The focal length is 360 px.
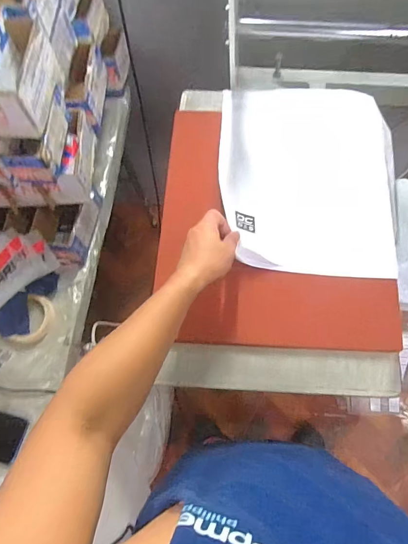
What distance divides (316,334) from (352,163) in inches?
13.93

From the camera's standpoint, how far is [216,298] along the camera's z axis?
596 millimetres

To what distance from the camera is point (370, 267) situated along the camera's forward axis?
0.598 metres

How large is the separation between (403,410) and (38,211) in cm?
144.1

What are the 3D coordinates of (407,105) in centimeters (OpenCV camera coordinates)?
(65.6, -53.3, 112.5)

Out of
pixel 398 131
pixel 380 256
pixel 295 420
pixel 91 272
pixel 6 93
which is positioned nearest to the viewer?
pixel 6 93

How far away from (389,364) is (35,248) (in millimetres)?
681

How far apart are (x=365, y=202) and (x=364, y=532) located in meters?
0.552

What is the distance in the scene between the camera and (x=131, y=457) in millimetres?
946

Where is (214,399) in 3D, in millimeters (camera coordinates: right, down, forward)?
(46, 529, 1433)

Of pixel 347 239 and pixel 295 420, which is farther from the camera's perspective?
pixel 295 420

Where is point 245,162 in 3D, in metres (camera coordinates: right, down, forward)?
(0.082, -0.208, 0.694)

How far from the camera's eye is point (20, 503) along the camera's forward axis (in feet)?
0.837

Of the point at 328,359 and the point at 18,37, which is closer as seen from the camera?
the point at 328,359

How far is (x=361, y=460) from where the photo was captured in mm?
1276

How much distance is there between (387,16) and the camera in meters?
0.813

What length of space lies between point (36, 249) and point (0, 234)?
2.99 inches

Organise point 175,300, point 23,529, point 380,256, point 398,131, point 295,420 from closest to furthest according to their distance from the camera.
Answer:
1. point 23,529
2. point 175,300
3. point 380,256
4. point 398,131
5. point 295,420

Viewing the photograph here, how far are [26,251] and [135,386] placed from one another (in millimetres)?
462

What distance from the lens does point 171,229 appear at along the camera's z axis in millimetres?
641

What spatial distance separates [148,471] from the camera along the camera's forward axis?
3.440 ft

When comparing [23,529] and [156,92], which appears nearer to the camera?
[23,529]

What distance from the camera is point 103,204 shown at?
850mm
